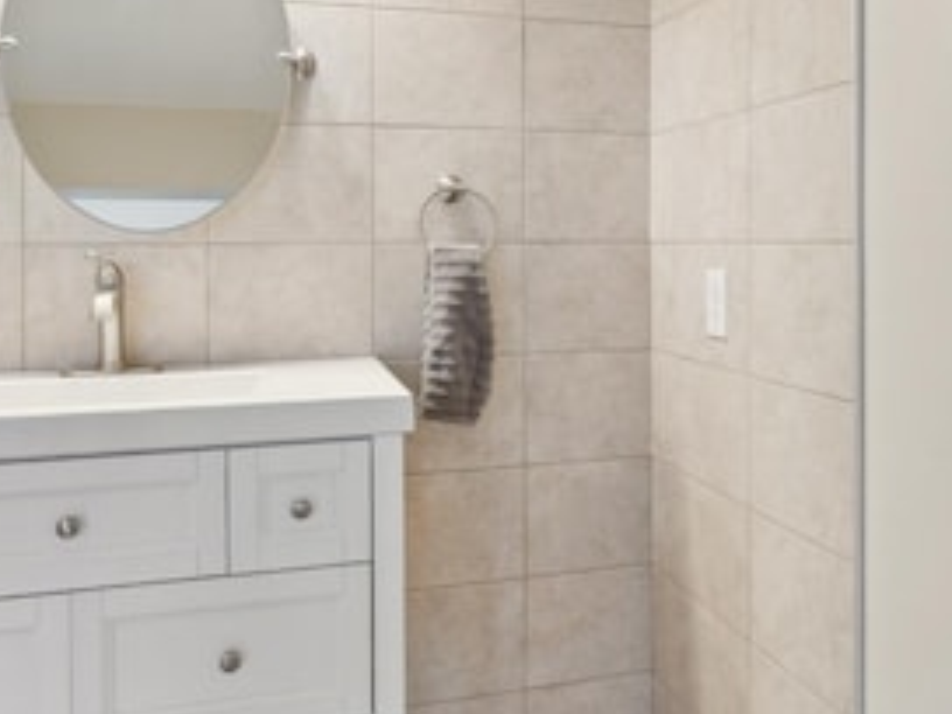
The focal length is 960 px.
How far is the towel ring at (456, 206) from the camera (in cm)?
188.0
